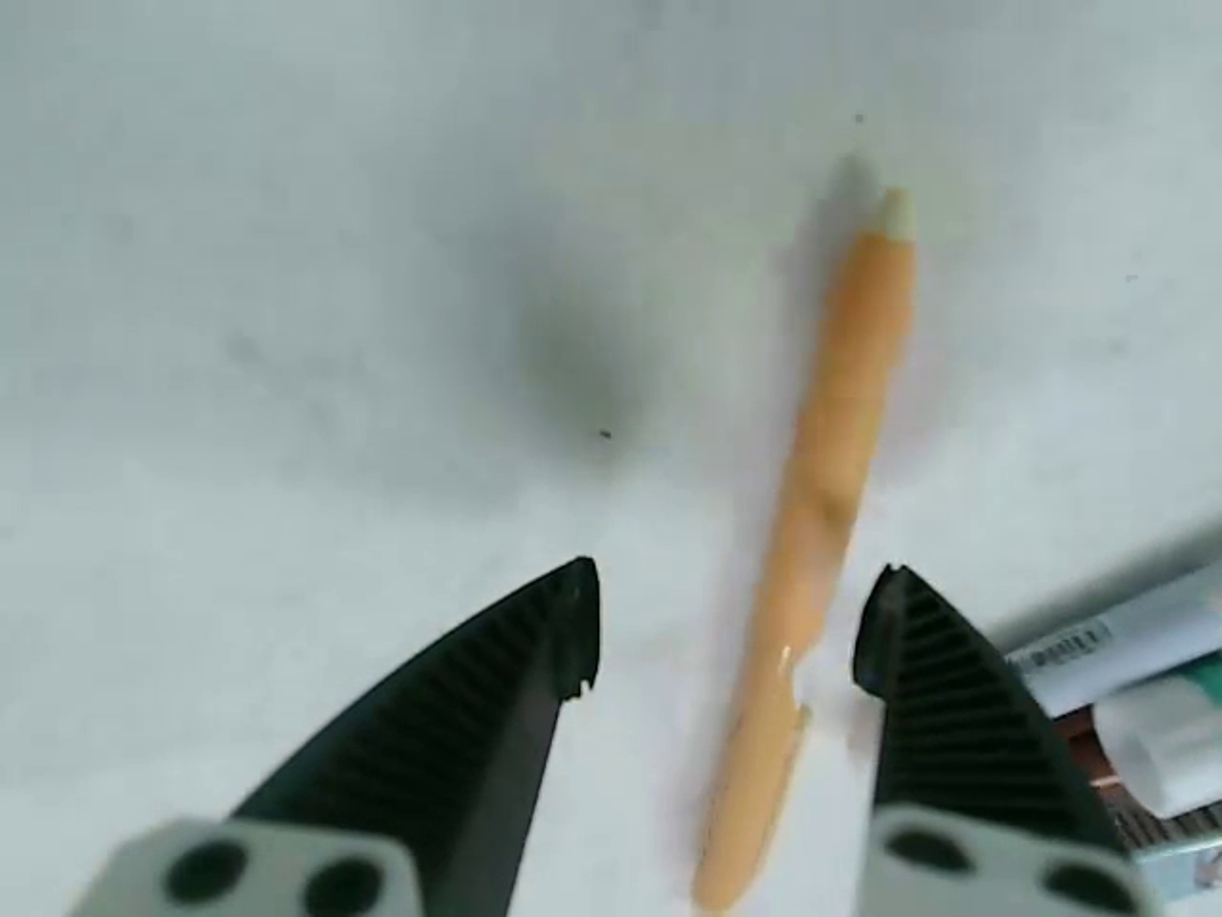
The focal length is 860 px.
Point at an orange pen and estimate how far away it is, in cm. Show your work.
Location: (820, 518)
Endpoints: (770, 546), (842, 564)
Size in pixels = √((842 - 770)² + (564 - 546)²) = 74 px
True size ≈ 1.4 cm
Depth = focal length × true size / size in pixels = 860 × 1.4 / 74 = 16.3 cm
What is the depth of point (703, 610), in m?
0.18
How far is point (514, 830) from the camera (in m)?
0.10
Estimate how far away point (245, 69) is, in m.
0.12
